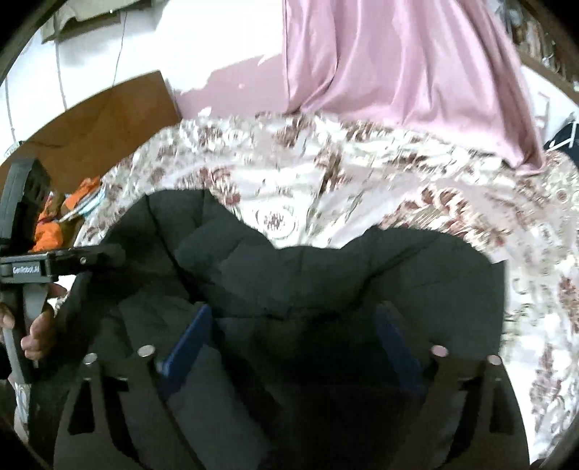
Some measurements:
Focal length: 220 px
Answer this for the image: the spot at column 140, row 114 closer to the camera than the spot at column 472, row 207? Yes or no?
no
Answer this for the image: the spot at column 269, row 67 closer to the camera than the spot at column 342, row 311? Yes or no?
no
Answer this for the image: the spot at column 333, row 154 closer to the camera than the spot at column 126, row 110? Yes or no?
yes
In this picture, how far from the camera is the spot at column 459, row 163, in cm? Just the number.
46.1
